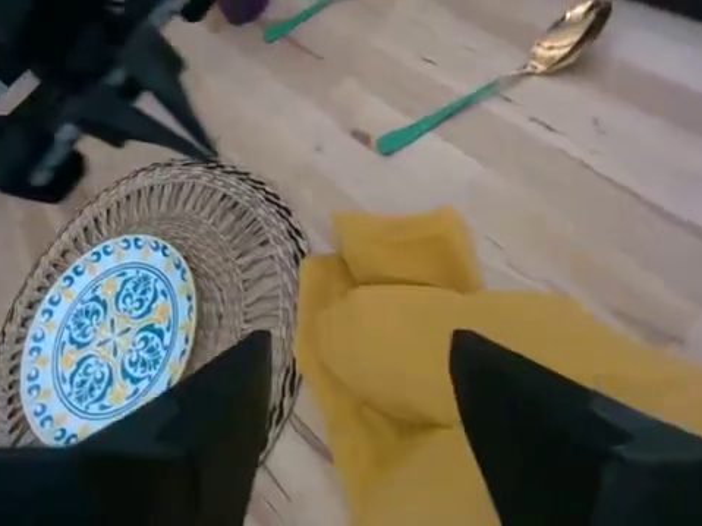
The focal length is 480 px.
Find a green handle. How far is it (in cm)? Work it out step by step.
Position in the image: (397, 138)
Edge pixels: (377, 149), (499, 88)
Size in the image = √((499 − 377)² + (149 − 88)²) = 136 px
Real size ≈ 11.3 cm
Distance from the camera = focal length × real size ÷ size in the image = 480 × 11.3 ÷ 136 = 39.9 cm
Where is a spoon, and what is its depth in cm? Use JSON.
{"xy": [578, 27], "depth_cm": 36.2}
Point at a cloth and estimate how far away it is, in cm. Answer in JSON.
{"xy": [392, 292], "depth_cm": 35.5}
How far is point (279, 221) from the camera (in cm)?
43.2
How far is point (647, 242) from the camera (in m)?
0.307
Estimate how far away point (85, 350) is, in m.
0.450
